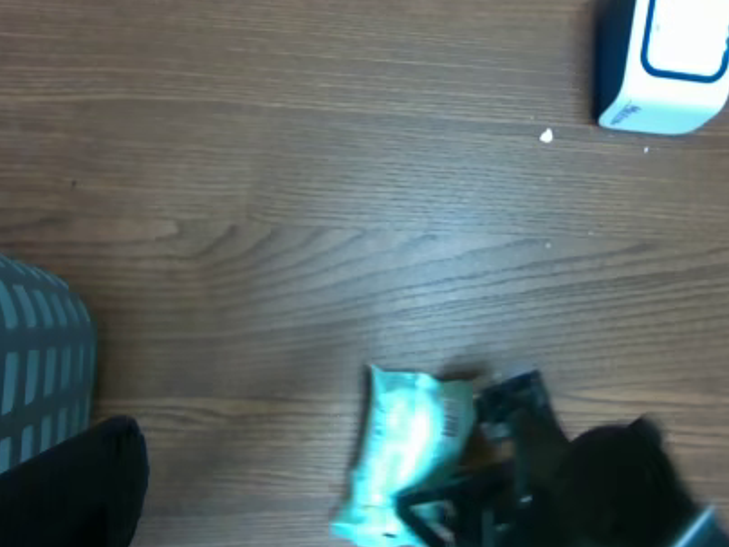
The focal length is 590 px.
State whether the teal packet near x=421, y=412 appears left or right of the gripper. Left.
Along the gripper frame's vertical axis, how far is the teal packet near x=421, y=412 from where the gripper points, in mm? 213 mm down.
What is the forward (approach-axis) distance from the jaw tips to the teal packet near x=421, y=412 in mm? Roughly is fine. 244 mm.
